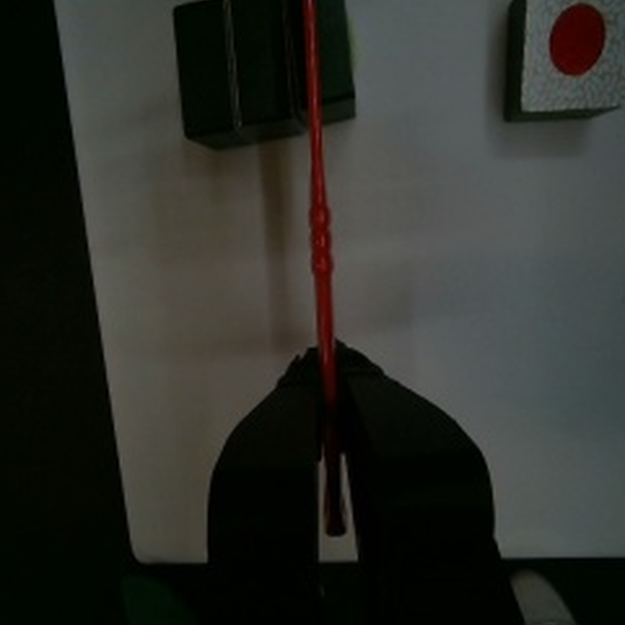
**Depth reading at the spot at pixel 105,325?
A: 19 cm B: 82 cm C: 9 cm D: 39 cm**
A

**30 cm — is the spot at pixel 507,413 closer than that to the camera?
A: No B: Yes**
B

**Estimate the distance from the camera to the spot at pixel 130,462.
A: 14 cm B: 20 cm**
B

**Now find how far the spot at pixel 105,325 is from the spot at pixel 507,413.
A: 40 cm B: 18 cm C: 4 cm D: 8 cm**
B

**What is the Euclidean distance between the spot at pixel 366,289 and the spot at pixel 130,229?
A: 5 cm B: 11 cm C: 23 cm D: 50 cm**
B

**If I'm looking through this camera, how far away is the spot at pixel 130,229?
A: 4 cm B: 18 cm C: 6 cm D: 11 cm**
B

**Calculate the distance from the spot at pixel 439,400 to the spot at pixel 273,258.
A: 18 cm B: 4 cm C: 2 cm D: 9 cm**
D

